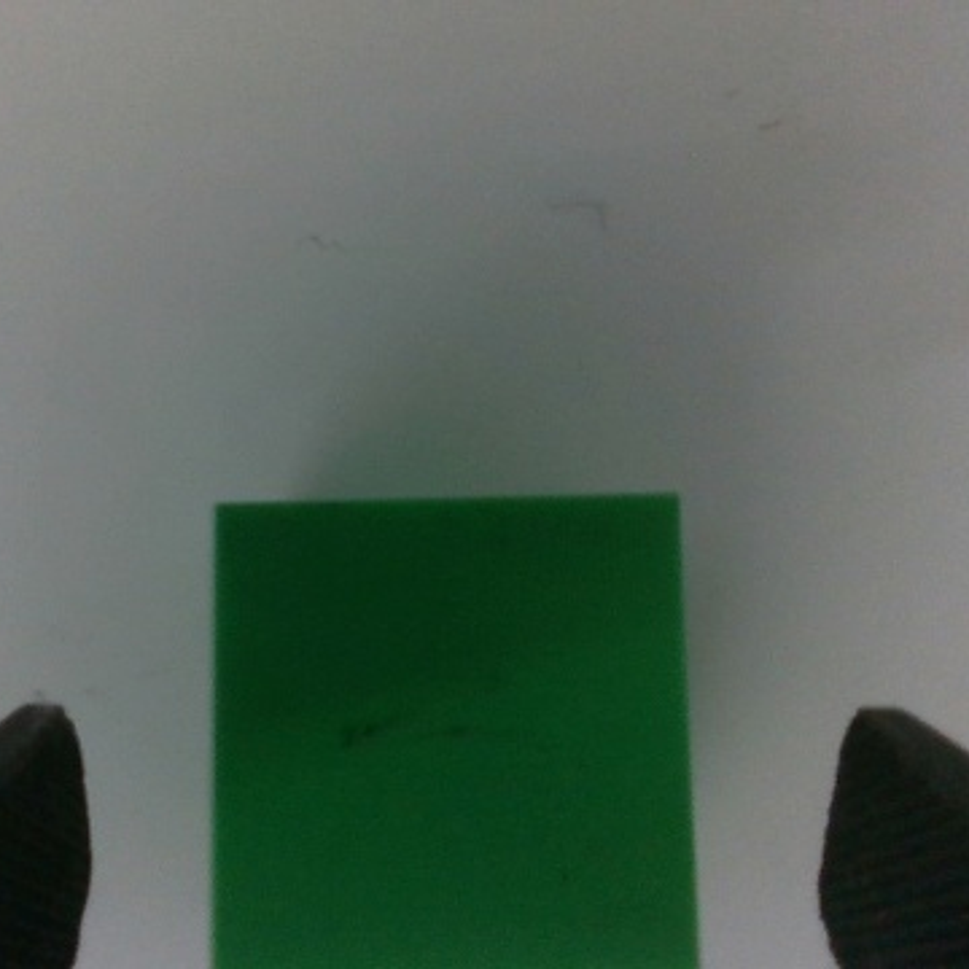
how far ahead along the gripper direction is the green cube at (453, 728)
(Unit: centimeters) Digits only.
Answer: 1.3
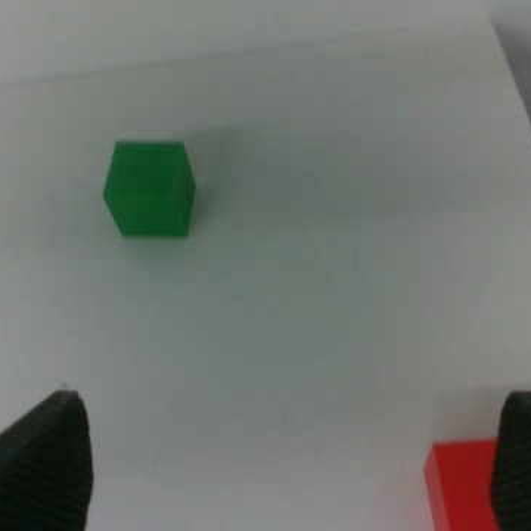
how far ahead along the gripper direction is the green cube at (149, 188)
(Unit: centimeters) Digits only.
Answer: 35.4
